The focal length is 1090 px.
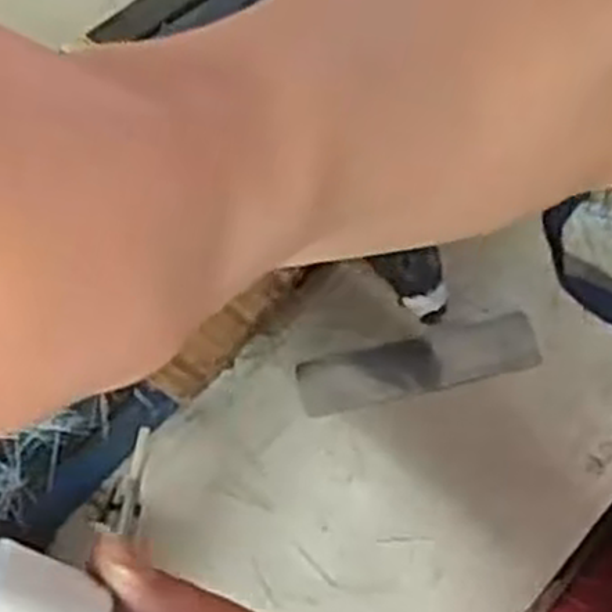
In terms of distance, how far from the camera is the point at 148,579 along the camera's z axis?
0.822 ft

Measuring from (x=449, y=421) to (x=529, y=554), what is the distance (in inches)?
2.84

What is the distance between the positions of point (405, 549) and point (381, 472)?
0.037 meters

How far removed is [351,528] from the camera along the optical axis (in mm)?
483

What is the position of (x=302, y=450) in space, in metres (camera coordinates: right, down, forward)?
(-0.001, 0.067, 0.502)

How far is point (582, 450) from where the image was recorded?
19.28 inches

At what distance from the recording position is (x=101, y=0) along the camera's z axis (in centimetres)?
63.3

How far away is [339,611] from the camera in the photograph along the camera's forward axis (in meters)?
0.471

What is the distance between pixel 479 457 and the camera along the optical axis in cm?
49.3

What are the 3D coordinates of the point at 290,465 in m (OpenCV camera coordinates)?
(-0.007, 0.073, 0.500)

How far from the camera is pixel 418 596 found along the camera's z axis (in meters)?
0.467

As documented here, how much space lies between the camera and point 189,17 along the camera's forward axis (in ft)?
1.396

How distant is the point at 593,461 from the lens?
486 millimetres

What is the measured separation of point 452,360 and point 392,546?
9.5 centimetres

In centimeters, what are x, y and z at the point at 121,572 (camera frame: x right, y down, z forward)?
(-4.1, 6.0, 24.8)
